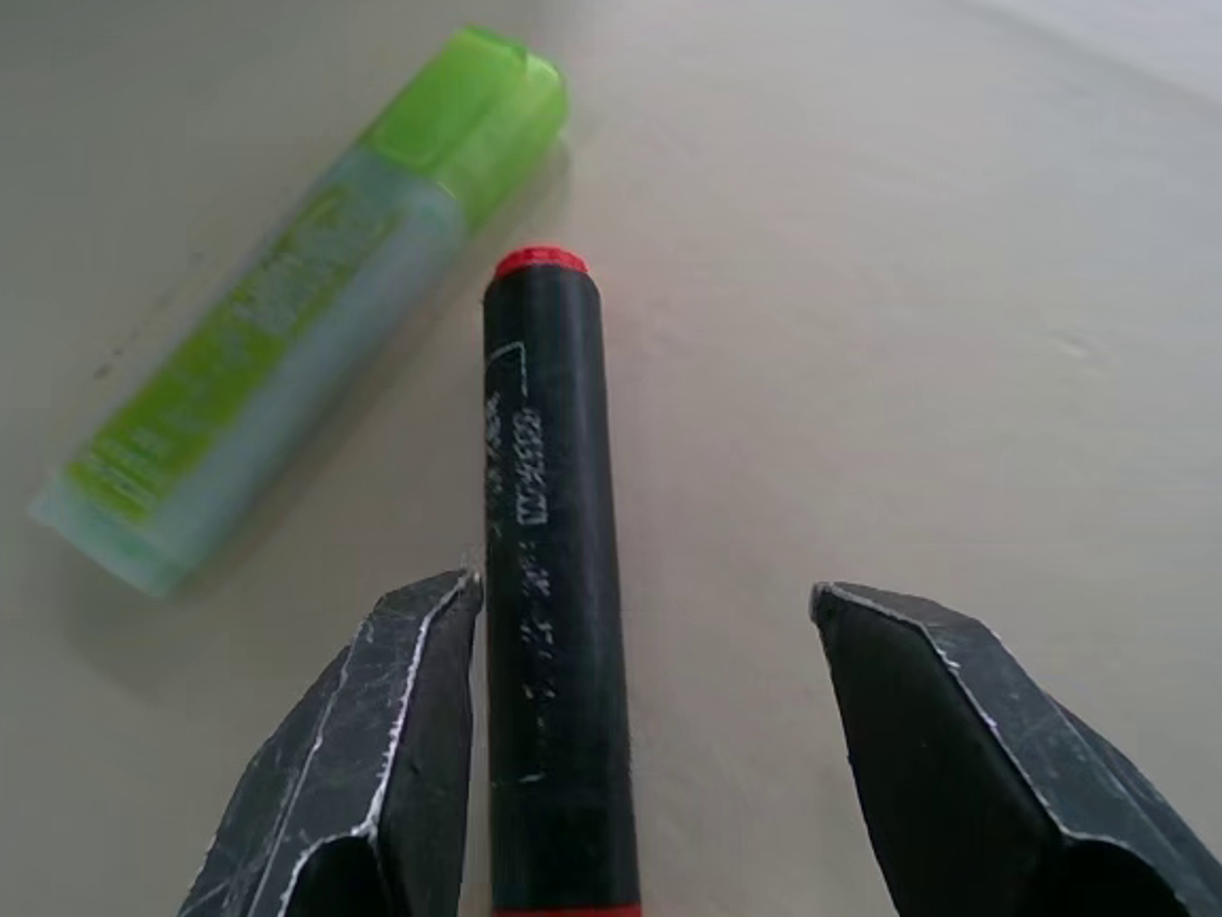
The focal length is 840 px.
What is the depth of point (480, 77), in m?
0.142
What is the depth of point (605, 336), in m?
0.141
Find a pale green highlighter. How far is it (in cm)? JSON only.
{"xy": [158, 487], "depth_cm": 11.7}
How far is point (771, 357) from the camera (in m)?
0.136
